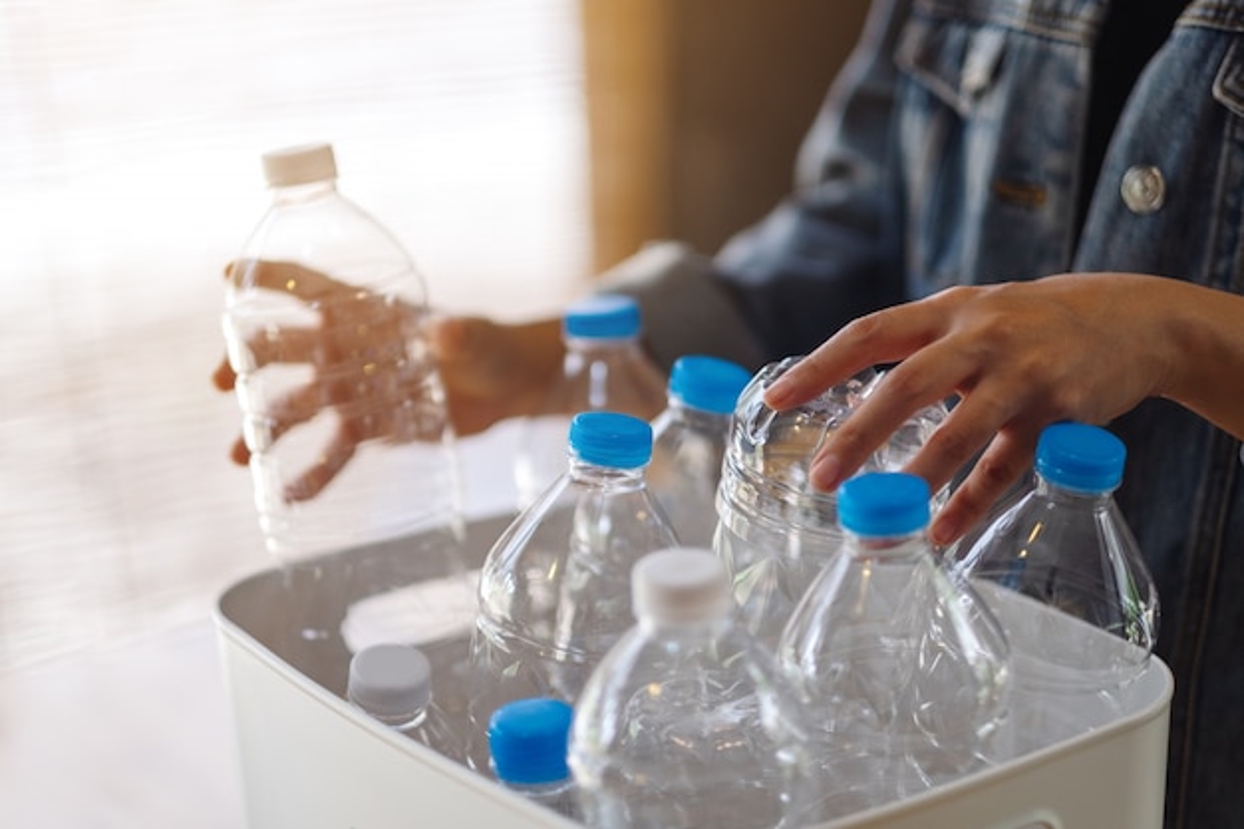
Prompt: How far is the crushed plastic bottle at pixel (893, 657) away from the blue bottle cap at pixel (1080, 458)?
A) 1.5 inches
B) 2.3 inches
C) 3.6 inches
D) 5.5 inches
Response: C)

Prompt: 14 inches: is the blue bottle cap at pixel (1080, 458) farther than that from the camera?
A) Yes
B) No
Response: A)

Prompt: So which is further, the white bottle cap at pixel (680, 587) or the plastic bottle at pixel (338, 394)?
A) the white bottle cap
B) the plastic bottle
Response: B)

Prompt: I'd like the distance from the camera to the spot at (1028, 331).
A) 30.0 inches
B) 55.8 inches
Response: A)

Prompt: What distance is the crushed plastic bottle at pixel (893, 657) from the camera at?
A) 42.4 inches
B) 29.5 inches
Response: B)

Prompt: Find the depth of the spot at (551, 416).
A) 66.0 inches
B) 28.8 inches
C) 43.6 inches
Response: C)

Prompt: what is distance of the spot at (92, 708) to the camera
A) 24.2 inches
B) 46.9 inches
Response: B)

